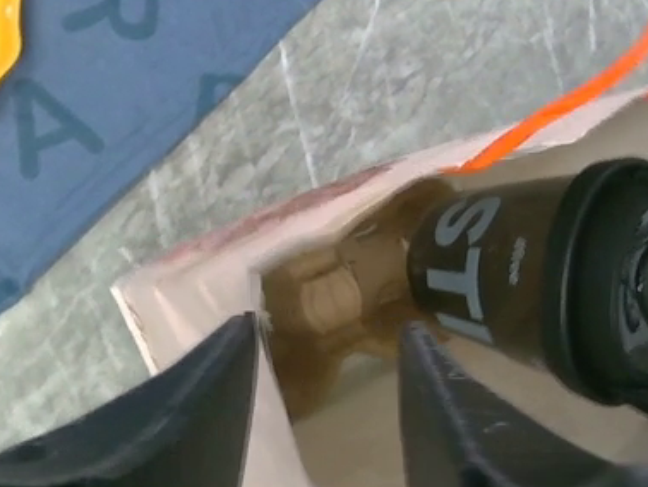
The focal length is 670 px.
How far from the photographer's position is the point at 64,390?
39.2 cm

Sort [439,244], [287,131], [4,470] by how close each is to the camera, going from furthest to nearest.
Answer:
[287,131] → [439,244] → [4,470]

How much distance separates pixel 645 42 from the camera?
0.57 meters

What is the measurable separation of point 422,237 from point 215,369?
0.588 ft

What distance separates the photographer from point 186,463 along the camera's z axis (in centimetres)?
9.1

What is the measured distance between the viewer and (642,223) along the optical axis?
0.21 meters

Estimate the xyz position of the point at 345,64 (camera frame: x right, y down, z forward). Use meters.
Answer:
(0.016, -0.128, 0.481)

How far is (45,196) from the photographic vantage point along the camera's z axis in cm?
40.0

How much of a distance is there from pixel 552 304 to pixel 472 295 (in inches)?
1.61

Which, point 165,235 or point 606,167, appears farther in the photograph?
point 165,235

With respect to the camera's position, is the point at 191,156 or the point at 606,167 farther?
the point at 191,156

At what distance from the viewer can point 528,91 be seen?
53.0 cm

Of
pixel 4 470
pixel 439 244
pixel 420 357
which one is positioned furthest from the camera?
pixel 439 244

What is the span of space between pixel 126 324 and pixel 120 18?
193mm

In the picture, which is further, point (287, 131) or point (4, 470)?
point (287, 131)

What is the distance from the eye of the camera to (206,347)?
0.399ft

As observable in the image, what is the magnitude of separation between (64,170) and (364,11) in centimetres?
23.9

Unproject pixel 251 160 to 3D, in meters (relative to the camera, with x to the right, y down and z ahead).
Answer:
(-0.048, -0.055, 0.448)

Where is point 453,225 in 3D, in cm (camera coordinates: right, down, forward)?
(5.1, -0.7, 26.2)

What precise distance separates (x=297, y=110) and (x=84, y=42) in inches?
5.53

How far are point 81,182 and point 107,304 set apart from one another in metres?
0.07

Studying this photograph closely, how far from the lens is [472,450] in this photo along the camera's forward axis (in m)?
0.08

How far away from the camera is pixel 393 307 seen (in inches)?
12.00
